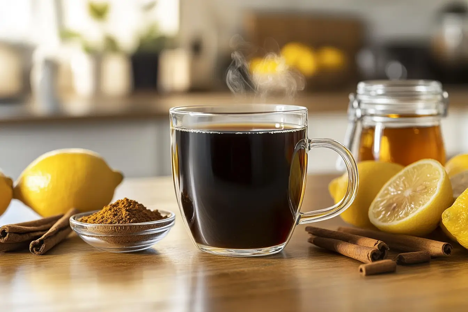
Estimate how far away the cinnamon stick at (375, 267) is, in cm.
65.0
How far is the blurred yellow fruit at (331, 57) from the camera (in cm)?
329.1
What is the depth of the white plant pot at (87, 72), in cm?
308.4
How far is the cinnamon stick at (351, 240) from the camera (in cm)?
69.5
